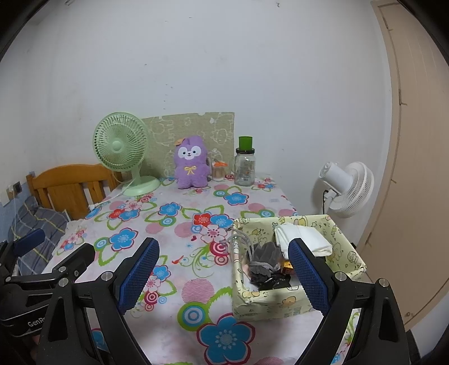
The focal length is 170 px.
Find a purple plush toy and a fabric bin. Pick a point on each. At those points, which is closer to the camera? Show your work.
Purple plush toy: pixel (192, 170), depth ≈ 64.1 cm
Fabric bin: pixel (286, 302), depth ≈ 16.6 cm
Comparison: 16.6 < 64.1
Answer: fabric bin
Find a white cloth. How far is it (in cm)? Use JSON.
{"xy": [286, 232], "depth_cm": 25.8}
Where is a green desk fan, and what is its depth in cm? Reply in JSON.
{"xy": [120, 139], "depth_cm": 47.7}
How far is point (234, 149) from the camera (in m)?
0.75
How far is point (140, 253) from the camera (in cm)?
8.9
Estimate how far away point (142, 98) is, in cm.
62.0
